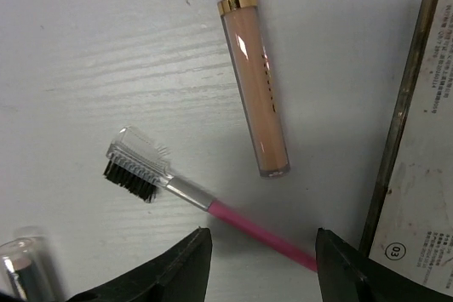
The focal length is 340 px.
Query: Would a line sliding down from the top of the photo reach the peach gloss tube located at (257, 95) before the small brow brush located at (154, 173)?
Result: Yes
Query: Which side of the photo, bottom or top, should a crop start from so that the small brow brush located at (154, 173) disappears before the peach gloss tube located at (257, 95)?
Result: Bottom
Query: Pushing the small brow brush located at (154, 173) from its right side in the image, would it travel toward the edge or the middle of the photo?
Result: The edge
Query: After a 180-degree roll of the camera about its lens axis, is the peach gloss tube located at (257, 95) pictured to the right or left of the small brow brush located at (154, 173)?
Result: Left
